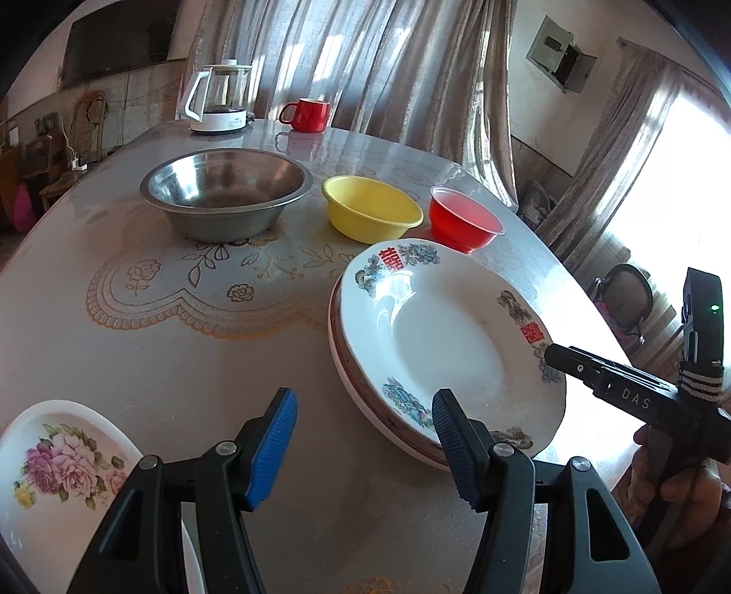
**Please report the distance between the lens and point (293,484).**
The camera is 12.8 centimetres from point (293,484).

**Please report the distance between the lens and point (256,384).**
The camera is 15.9 centimetres from point (256,384).

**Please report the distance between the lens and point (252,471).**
The camera is 6.5 centimetres from point (252,471).

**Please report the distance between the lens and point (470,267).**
The camera is 25.4 centimetres from point (470,267).

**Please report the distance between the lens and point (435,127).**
The camera is 141.3 centimetres from point (435,127).

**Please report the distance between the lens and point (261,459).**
The camera is 7.1 centimetres from point (261,459).

